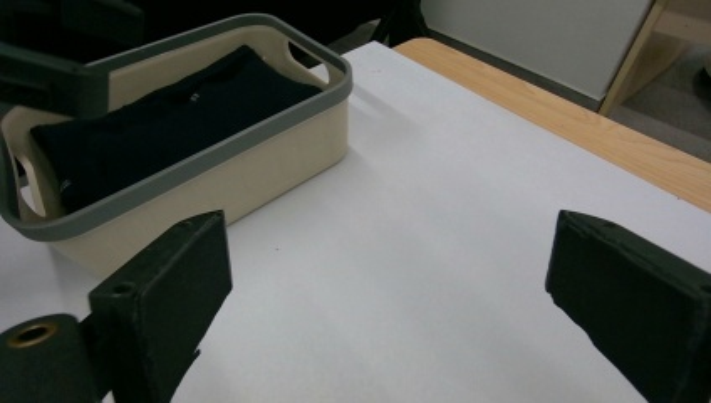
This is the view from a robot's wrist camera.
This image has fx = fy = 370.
The distance between the lens and the surface at 450,175 is 13.4 inches.
The 3D distance between the folded dark cloth at pixel 158,126 and the surface at 559,57 comes to 55.4 inches.
The range from the camera to the folded dark cloth at pixel 158,126 is 13.4 inches.
The estimated depth of the surface at 406,47 from the camera is 21.7 inches.
